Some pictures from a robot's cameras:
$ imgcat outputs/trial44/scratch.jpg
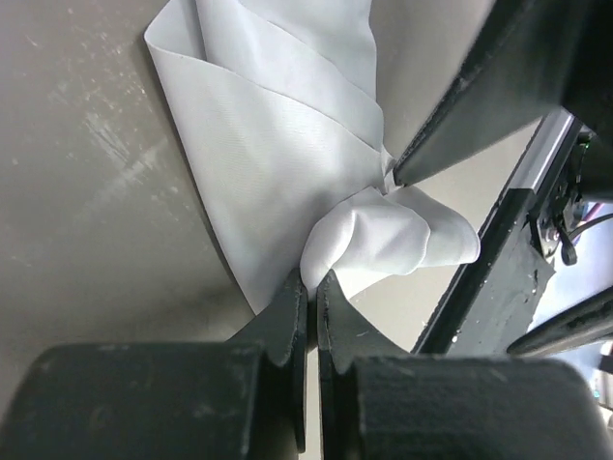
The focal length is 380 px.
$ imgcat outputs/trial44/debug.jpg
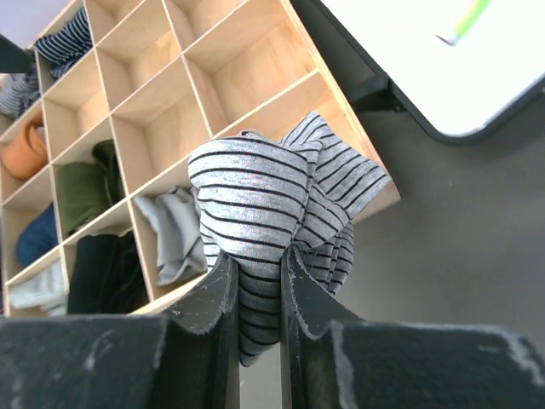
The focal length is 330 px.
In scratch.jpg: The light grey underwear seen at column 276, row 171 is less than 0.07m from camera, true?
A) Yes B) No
B)
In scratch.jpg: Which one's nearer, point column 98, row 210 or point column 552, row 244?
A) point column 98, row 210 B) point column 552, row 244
A)
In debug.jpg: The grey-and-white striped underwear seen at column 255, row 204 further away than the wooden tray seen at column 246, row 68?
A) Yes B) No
B)
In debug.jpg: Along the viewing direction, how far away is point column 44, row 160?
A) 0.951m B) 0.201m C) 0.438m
C)
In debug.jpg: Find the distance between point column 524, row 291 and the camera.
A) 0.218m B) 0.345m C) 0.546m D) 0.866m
A)
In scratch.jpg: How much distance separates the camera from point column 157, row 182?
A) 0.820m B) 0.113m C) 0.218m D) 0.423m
B)
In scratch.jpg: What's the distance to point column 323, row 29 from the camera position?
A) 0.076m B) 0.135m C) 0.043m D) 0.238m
B)
